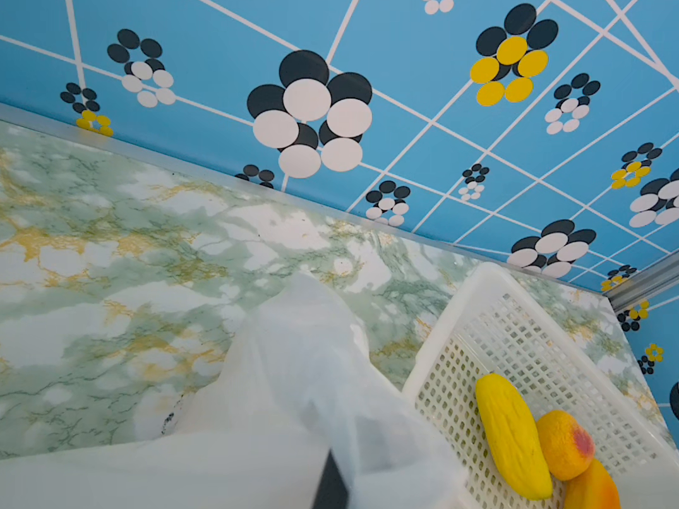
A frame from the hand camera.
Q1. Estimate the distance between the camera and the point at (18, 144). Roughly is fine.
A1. 427 mm.

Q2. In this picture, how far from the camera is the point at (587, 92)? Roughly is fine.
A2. 489 mm.

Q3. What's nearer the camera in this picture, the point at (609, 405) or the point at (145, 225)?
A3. The point at (145, 225).

